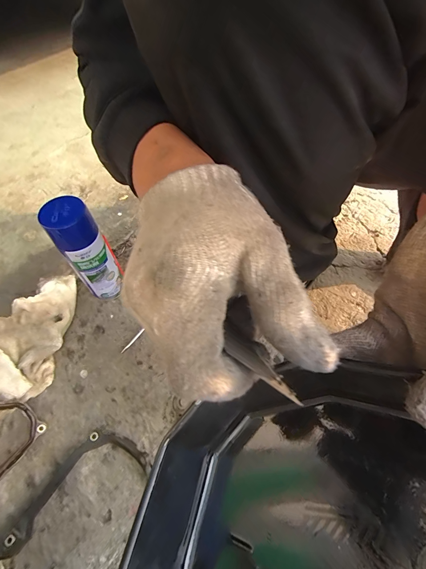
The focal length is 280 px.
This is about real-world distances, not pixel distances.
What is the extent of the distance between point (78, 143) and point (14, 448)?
75.8 cm

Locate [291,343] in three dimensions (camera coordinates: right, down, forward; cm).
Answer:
(3.2, 2.5, 11.6)

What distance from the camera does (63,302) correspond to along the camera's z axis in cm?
49.2

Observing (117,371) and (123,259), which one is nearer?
(117,371)

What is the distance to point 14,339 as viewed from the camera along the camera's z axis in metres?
0.420

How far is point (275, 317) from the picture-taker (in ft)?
0.402

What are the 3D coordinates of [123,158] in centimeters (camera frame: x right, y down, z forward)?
(-8.3, -11.6, 25.9)

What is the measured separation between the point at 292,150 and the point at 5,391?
0.477 metres

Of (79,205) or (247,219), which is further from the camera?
(79,205)

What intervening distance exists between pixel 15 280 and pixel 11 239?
4.72 inches

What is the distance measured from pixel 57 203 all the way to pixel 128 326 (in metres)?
0.235

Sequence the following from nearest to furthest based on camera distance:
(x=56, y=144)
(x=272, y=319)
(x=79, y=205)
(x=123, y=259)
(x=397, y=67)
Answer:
(x=272, y=319) → (x=397, y=67) → (x=79, y=205) → (x=123, y=259) → (x=56, y=144)

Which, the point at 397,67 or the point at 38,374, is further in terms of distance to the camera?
the point at 38,374

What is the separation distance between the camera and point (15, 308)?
0.489 meters

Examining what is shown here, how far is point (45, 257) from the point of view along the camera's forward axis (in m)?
0.584

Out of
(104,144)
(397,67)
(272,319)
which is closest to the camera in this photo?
(272,319)

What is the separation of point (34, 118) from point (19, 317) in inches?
30.08

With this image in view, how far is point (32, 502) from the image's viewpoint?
0.376m

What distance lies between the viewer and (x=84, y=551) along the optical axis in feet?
1.163

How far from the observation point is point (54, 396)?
1.440 feet

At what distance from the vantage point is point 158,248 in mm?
136

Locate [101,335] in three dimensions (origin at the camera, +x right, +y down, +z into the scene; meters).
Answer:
(-0.196, 0.089, 0.494)

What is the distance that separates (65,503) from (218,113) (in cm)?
49.1
